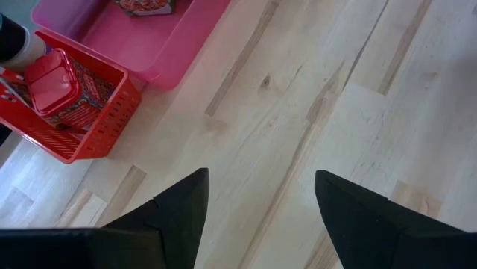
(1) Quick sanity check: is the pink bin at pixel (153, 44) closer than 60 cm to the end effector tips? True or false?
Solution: True.
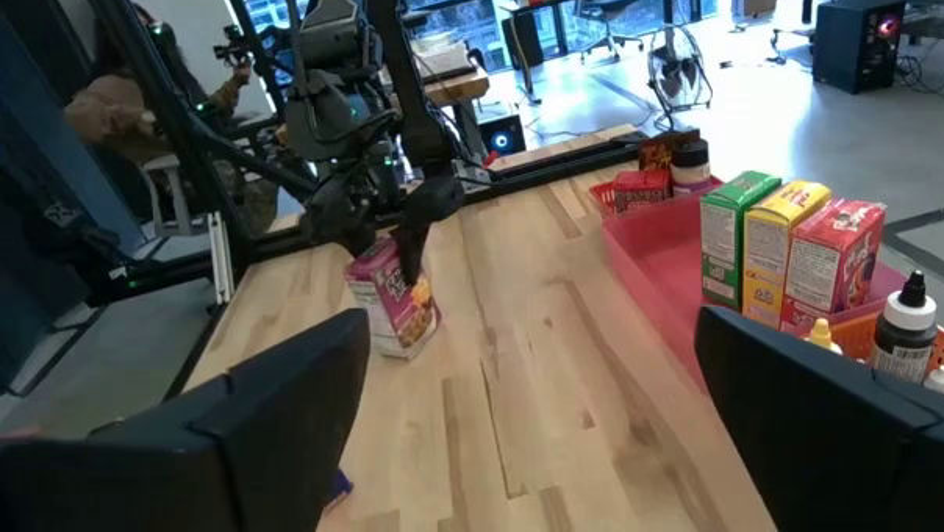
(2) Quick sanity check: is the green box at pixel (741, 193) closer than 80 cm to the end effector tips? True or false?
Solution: True.
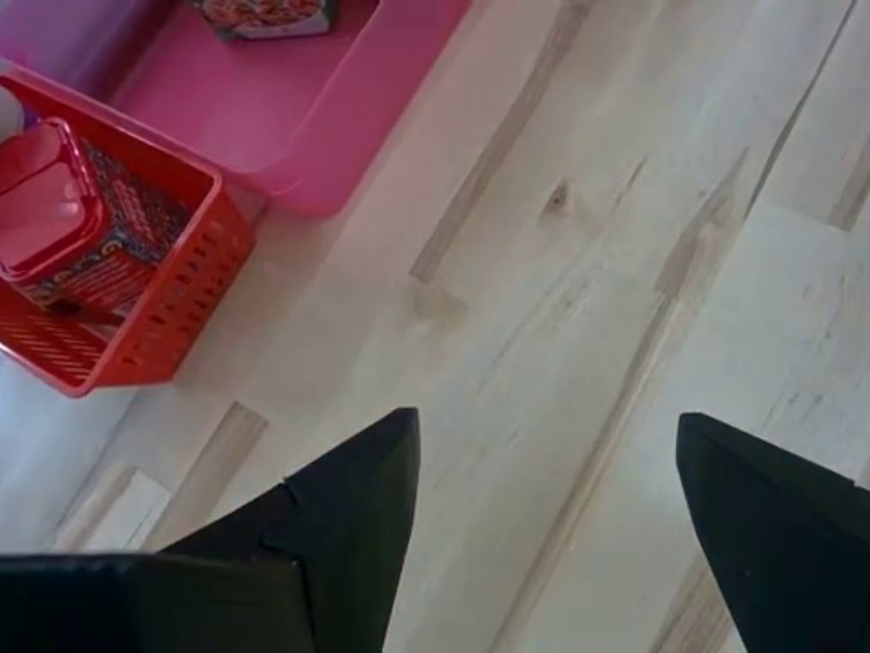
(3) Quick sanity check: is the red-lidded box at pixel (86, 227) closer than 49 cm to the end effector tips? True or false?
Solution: True.
